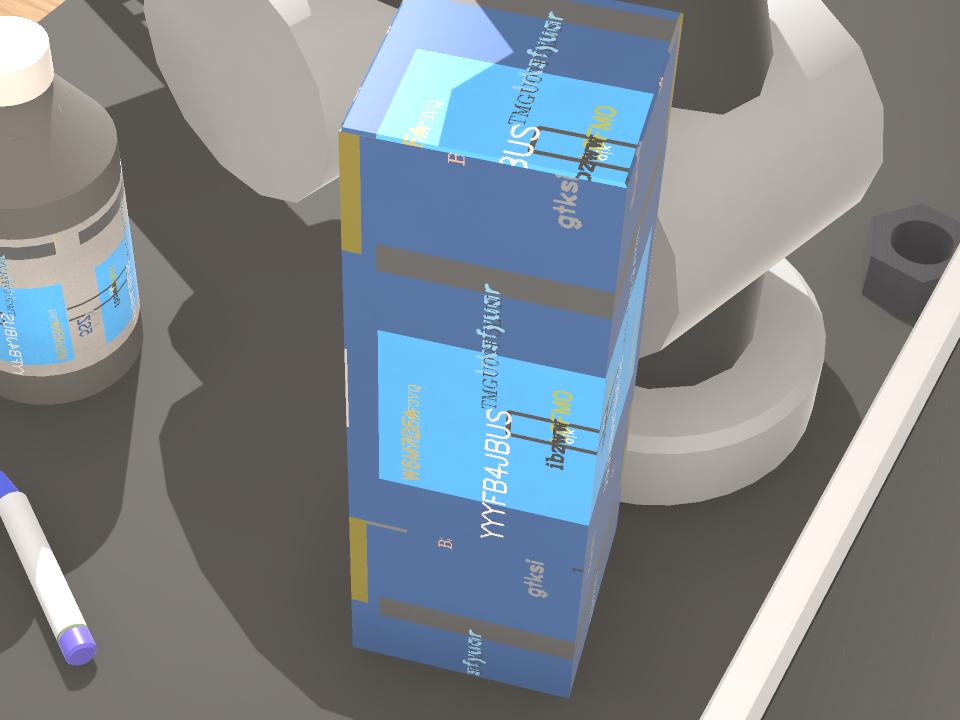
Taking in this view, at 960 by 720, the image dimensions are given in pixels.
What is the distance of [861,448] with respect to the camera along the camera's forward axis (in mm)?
419

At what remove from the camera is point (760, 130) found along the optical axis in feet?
1.961

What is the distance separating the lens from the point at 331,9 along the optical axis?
611 millimetres

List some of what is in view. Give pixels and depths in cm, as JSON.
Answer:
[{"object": "box", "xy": [496, 321], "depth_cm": 50.6}]

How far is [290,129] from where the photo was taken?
634 mm

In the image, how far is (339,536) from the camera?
66.1 cm

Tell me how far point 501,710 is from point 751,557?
10.6cm

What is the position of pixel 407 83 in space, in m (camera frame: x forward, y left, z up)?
(0.485, 0.018, 0.069)

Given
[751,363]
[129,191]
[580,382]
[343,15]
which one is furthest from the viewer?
[129,191]

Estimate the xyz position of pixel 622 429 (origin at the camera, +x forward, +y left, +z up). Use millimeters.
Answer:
(602, -44, -21)

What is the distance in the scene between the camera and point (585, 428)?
1.725ft

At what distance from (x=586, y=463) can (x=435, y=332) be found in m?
0.058

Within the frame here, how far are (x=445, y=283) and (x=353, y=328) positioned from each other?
0.035 m

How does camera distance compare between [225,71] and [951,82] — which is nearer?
[225,71]

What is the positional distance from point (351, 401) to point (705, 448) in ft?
0.512

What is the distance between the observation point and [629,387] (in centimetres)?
59.4

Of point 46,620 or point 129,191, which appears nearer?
point 46,620

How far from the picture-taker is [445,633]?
611 mm
